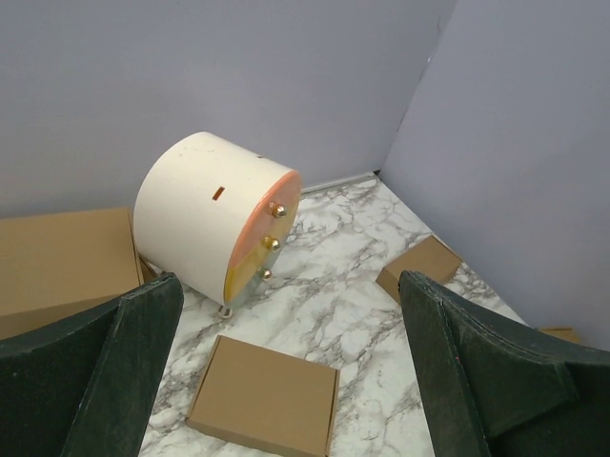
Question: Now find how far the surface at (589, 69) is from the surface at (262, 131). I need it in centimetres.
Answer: Somewhere around 59.6 cm.

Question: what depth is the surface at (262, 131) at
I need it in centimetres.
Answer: Approximately 75.7 cm.

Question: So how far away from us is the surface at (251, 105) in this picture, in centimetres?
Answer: 69.8 cm or so.

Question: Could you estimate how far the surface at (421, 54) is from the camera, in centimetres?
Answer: It's 86.0 cm away.

